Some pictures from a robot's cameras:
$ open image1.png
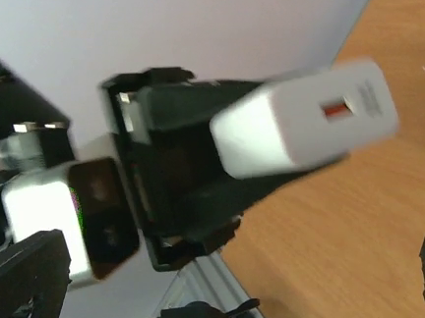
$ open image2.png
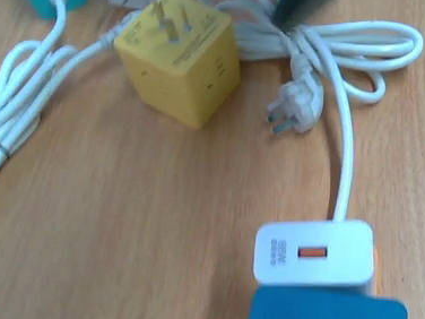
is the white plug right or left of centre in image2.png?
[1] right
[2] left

1

